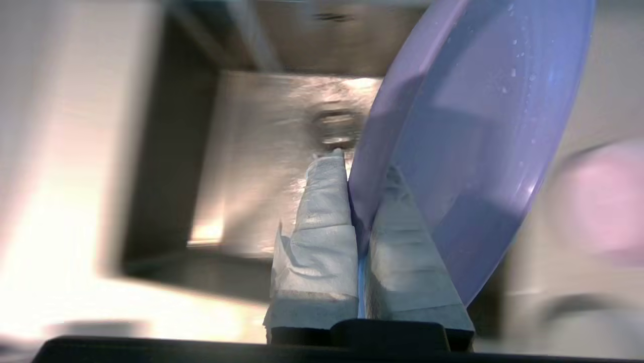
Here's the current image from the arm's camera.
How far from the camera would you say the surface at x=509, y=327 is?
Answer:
The distance from the camera to the surface at x=509, y=327 is 357 millimeters.
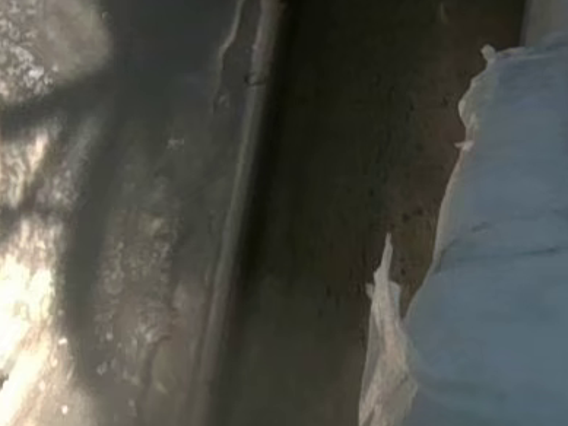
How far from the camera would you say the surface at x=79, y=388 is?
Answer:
The distance from the camera to the surface at x=79, y=388 is 481 millimeters.
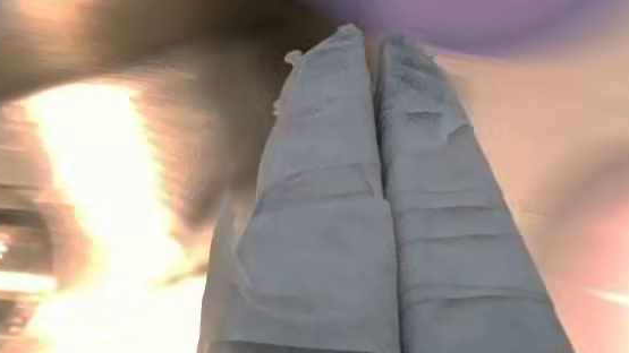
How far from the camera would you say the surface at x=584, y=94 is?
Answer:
The distance from the camera to the surface at x=584, y=94 is 358 millimeters.
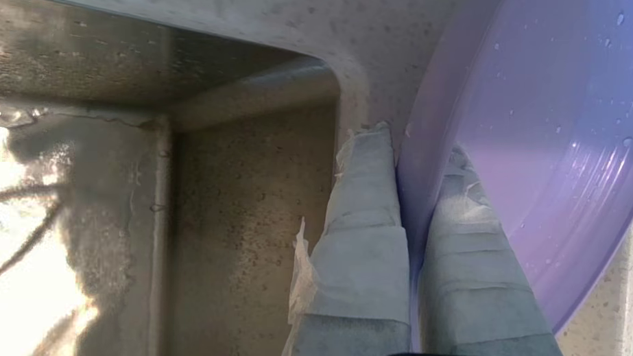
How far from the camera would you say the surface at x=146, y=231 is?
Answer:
The distance from the camera to the surface at x=146, y=231 is 363 millimeters.
